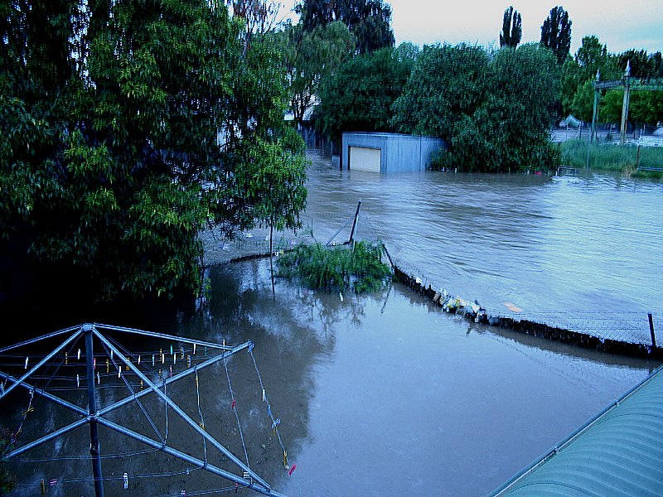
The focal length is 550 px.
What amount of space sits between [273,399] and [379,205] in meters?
17.0

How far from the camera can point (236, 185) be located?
10.8 meters

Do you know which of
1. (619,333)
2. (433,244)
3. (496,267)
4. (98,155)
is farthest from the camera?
(433,244)

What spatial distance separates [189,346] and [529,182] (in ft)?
90.0

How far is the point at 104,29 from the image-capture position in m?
9.31

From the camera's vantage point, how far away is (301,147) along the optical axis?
1238 centimetres

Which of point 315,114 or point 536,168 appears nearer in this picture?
point 536,168

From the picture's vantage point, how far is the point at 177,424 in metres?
8.16

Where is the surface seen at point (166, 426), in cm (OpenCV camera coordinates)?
(-237, 254, 782)

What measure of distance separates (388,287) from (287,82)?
18.3 ft

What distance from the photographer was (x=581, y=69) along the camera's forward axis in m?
58.7

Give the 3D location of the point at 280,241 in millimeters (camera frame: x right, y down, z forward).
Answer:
(-1592, -220, 17062)

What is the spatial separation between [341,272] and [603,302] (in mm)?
6178

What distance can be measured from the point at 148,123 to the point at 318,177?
25.9 meters

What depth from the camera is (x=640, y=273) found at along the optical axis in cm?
1428

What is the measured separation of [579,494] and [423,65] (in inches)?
1438

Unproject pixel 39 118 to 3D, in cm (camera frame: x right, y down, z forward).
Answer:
(-465, -207, 870)

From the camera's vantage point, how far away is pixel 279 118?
11.5 metres

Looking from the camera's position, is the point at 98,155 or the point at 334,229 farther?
the point at 334,229

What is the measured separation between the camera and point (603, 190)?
2895cm

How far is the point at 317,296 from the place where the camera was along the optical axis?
44.0 feet

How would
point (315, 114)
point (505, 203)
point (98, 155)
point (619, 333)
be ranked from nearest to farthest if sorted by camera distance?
point (98, 155) < point (619, 333) < point (505, 203) < point (315, 114)

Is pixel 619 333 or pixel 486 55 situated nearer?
pixel 619 333
